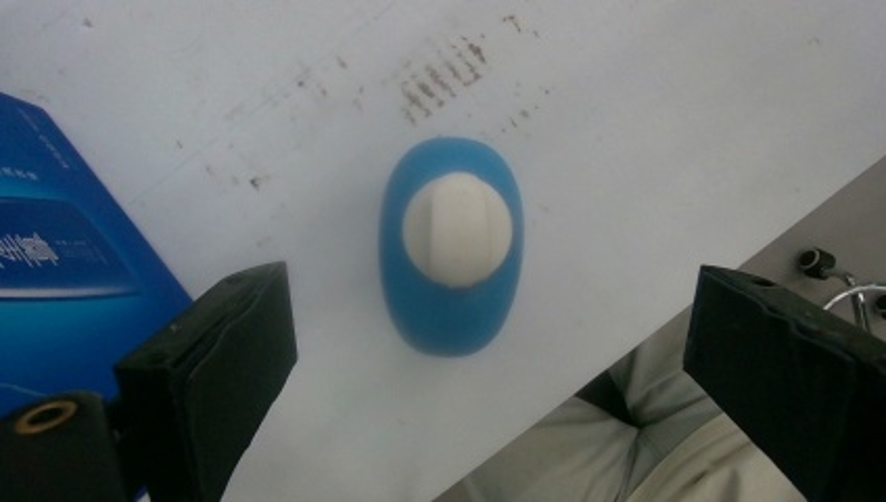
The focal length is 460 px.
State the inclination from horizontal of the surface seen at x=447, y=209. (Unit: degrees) 11°
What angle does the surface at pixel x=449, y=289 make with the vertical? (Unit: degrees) 35°
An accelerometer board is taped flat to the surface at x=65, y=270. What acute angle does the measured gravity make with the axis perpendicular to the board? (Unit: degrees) 90°
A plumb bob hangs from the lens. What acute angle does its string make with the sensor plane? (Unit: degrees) 87°
